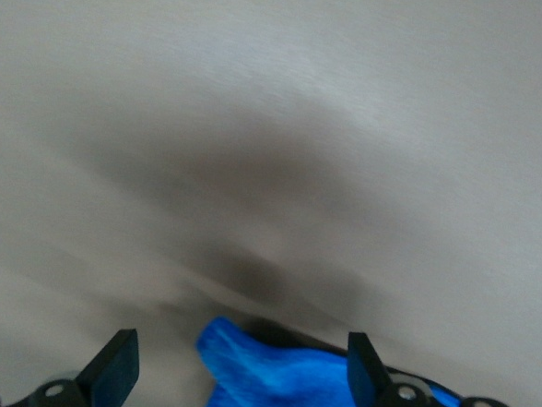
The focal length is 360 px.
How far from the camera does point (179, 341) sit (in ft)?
0.586

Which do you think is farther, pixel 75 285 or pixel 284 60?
pixel 75 285

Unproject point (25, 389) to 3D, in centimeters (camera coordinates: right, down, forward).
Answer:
(-13.0, 9.8, 18.5)

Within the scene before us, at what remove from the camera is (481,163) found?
0.159 meters

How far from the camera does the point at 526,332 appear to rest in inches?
6.95

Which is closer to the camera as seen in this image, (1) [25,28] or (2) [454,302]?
(1) [25,28]

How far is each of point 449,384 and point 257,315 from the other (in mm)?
107

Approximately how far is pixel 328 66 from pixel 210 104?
5.3 cm

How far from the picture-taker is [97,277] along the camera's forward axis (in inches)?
6.76

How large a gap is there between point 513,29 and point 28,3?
0.200 meters

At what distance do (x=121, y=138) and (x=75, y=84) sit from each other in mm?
29

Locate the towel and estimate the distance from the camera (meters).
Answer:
[276, 379], 0.170 meters

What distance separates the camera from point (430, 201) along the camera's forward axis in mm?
163

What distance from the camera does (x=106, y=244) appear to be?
0.168 m

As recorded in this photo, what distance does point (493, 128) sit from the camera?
156 mm

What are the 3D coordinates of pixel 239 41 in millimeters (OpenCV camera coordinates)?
(-13, -67, 149)

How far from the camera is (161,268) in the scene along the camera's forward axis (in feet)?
0.559
